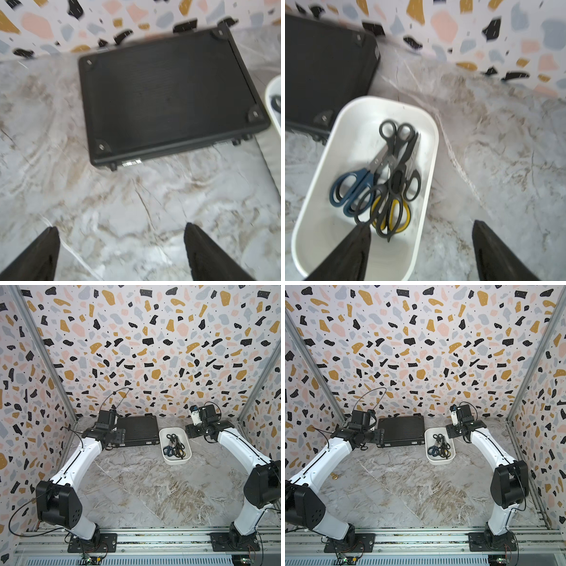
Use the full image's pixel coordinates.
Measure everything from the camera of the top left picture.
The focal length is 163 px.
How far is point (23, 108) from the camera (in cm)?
35.8
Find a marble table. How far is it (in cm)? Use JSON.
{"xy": [43, 186], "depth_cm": 31.0}
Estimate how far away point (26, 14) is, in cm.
30.3
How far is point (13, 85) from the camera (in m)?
0.377
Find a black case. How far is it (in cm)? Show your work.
Position in the image: (169, 101)
Edges: (84, 116), (249, 75)
Apparent size = sqrt((249 - 84)**2 + (116 - 75)**2) = 170 px
Real size ~ 28.7 cm
Depth = focal length * real size / apparent size = 163 * 28.7 / 170 = 27.5 cm
